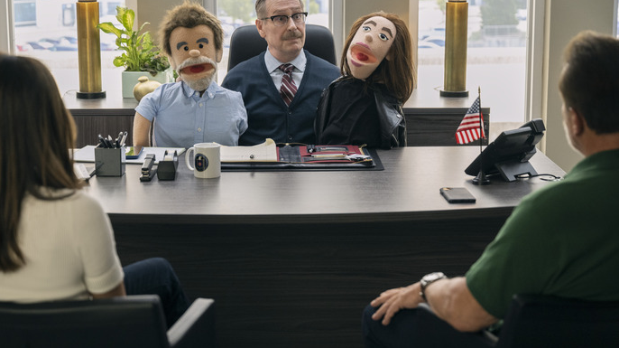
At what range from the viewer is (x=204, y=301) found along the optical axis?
5.79 ft

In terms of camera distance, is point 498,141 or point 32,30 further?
point 32,30

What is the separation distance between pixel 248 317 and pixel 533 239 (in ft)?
3.84

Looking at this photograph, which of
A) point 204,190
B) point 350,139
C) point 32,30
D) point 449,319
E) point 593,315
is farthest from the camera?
point 32,30

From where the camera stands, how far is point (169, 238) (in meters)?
2.34

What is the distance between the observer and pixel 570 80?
1.53m

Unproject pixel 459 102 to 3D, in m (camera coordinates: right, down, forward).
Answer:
(0.73, -0.35, 3.95)

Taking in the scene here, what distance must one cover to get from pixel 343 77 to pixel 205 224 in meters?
1.02

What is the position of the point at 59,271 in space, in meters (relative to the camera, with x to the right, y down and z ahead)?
(-0.47, 0.18, 1.51)

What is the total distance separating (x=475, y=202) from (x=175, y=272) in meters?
0.89

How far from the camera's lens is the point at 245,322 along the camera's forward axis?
2.42m

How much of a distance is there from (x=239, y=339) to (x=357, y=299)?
1.24 ft

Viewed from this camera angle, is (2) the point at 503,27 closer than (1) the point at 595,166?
No

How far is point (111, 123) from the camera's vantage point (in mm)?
3783

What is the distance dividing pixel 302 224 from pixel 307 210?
221 millimetres

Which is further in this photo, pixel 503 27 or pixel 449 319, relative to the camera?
pixel 503 27

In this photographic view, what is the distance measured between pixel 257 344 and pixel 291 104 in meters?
1.21

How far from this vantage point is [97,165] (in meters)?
2.48

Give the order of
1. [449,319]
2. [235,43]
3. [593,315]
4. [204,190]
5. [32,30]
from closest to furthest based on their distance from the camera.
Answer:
1. [593,315]
2. [449,319]
3. [204,190]
4. [235,43]
5. [32,30]

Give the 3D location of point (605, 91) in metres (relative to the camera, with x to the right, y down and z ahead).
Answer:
(0.55, -0.15, 1.50)

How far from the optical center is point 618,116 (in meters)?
1.51

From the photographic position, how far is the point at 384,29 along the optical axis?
9.83ft

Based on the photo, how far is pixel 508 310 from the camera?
1432mm
